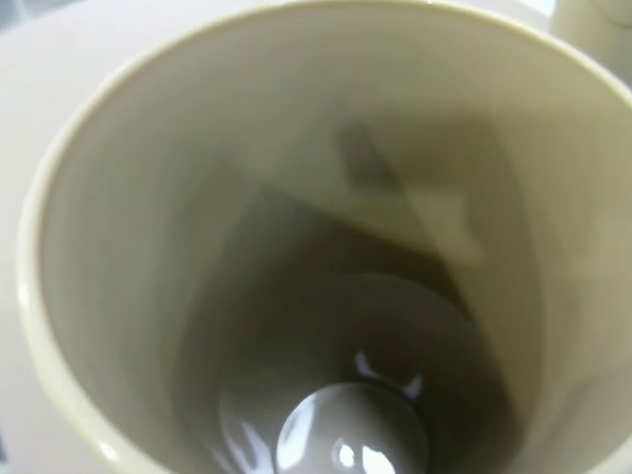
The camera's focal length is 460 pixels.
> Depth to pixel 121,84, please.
Roughly 8.2 centimeters.
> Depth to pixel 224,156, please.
Roughly 10.7 centimeters.
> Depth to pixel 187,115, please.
Roughly 9.6 centimeters.
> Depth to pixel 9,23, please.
Roughly 249.0 centimeters.
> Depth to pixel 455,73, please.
Roughly 10.3 centimeters.
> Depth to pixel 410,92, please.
Roughly 11.0 centimeters.
